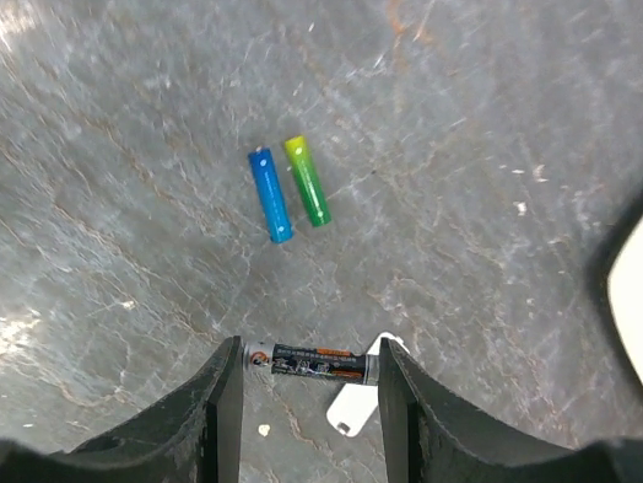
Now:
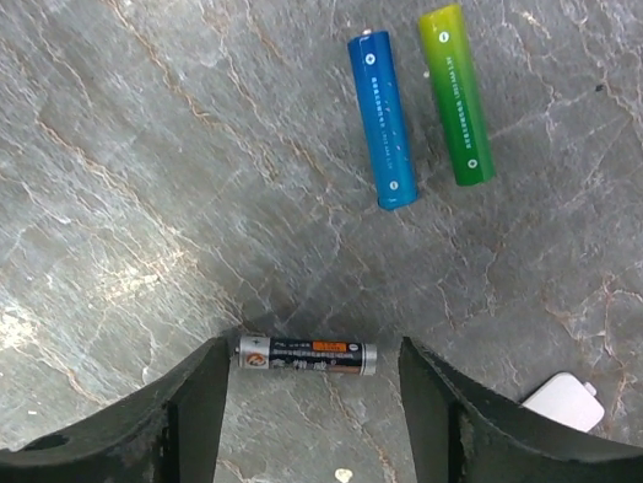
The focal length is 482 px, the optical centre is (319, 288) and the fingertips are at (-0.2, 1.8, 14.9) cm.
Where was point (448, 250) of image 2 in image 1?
[311, 265]
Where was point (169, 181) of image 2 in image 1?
[142, 237]
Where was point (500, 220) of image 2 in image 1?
[336, 245]
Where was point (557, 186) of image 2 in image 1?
[362, 223]
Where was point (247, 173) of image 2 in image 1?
[192, 229]
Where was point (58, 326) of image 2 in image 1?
[56, 349]
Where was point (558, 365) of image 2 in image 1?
[381, 327]
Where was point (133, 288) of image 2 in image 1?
[115, 312]
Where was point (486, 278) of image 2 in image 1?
[334, 279]
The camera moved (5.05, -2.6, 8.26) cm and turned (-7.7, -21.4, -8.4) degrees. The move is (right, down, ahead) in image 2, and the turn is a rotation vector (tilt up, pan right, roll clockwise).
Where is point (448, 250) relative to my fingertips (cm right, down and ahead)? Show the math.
Same point in image 1: (311, 265)
Lens distortion: small
With the camera's turn undone = (311, 265) rotated by (7.7, 21.4, 8.4) degrees = (509, 208)
Shift in x = 509 − 448 = 61 px
Pixels from centre = 509 − 319 = 190 px
Depth = (focal length × move right − pixels from centre × move ahead) / shift = (482 × 5.05 − 190 × 8.26) / 61 = (2434.1 − 1569.4) / 61 = 864.7 / 61 = 14.2 cm
Right of the camera = (x − centre x) × depth / focal length = (448 − 319) × 14.2 / 482 = 3.8 cm
Down from the camera = (y − centre y) × depth / focal length = (250 − 288) × 14.2 / 482 = -1.1 cm
From the fingertips = (right, down, depth) − fingertips = (3.8, -1.1, 14.2) − (-0.2, 1.8, 14.9) = (4.0, -2.9, -0.7) cm
Between the fingers? no
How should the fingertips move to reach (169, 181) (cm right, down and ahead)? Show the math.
Same point in image 1: (142, 237)
Lens distortion: small
With the camera's turn undone = (142, 237) rotated by (7.7, 21.4, 8.4) degrees = (341, 163)
Shift in x = 341 − 169 = 172 px
Pixels from centre = 341 − 319 = 22 px
Depth = (focal length × move right − pixels from centre × move ahead) / shift = (482 × 5.05 − 22 × 8.26) / 172 = (2434.1 − 181.72) / 172 = 2252.38 / 172 = 13.1 cm
Right of the camera = (x − centre x) × depth / focal length = (169 − 319) × 13.1 / 482 = -4.1 cm
Down from the camera = (y − centre y) × depth / focal length = (181 − 288) × 13.1 / 482 = -2.9 cm
From the fingertips = (right, down, depth) − fingertips = (-4.1, -2.9, 13.1) − (-0.2, 1.8, 14.9) = (-3.9, -4.7, -1.8) cm
Between the fingers? no
